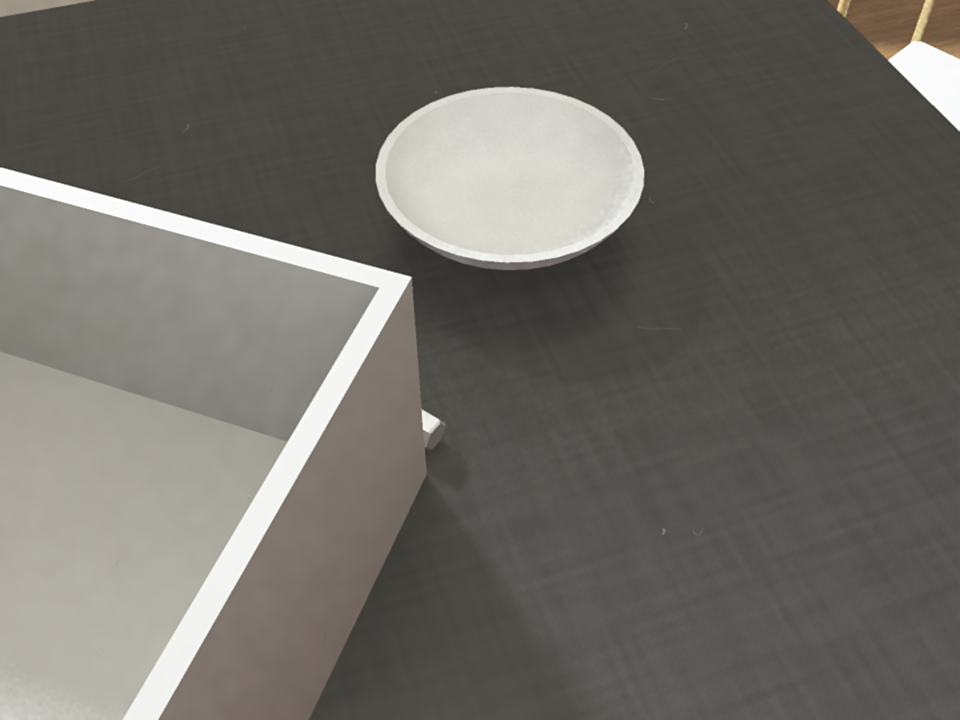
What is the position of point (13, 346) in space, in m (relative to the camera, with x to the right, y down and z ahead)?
(-0.133, -0.004, 0.300)

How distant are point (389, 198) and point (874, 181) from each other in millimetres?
166

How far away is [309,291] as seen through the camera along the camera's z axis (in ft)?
0.76

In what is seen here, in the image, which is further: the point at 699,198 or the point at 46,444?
the point at 699,198

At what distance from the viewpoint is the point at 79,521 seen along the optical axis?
268mm

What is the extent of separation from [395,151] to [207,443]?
0.379 feet

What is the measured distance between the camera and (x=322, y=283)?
0.746 feet

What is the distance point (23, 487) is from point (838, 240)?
25.4 cm

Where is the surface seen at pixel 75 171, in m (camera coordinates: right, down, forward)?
(-0.139, -0.065, 0.361)

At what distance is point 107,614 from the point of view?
25.2cm

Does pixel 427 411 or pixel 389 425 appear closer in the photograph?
pixel 389 425

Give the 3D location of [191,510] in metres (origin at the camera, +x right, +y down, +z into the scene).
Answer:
(-0.074, 0.039, 0.270)

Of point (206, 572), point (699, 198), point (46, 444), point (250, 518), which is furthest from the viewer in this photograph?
point (699, 198)

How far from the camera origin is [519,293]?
1.061 feet

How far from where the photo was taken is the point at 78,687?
240mm

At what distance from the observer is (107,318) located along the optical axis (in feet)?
0.89

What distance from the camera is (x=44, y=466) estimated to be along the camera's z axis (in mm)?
279

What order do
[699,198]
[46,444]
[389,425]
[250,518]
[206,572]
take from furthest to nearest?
[699,198] > [46,444] > [206,572] > [389,425] > [250,518]

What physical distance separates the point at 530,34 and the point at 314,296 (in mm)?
222

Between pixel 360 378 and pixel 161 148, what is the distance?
0.650ft

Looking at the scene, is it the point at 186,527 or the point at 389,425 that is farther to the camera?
the point at 186,527

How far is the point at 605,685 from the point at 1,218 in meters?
0.18

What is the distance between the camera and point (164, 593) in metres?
0.26
